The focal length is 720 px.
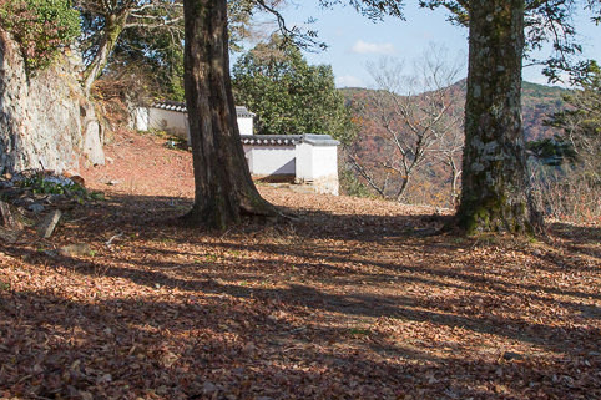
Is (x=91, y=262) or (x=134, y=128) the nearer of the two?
(x=91, y=262)

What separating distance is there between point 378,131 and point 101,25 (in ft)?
40.6

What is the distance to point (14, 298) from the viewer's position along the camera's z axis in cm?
493

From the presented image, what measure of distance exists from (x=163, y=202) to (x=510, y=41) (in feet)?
20.0

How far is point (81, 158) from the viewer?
663 inches

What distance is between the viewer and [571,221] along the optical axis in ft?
39.7

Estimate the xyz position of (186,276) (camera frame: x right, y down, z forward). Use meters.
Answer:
(-1.00, 0.66, 6.37)

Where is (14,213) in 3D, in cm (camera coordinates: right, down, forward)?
(-331, 15, 834)

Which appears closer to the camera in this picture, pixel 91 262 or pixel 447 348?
pixel 447 348

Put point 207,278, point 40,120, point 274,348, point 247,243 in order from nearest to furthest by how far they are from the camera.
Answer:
point 274,348, point 207,278, point 247,243, point 40,120

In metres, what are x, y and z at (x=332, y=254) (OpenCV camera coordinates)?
(0.34, 0.58, 7.76)

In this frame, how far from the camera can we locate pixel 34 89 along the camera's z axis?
13.9 meters

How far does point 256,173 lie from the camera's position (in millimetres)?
23154

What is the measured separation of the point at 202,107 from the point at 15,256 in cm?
277

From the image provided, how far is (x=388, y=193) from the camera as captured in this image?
28.8 m

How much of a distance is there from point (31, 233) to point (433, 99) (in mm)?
19613

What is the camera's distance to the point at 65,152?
613 inches

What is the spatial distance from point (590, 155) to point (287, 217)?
17.5 m

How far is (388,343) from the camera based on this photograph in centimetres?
488

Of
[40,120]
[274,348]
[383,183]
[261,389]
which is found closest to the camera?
[261,389]

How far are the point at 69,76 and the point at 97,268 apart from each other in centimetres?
1141

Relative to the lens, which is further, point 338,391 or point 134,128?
point 134,128

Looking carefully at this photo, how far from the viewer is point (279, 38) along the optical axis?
10.9m
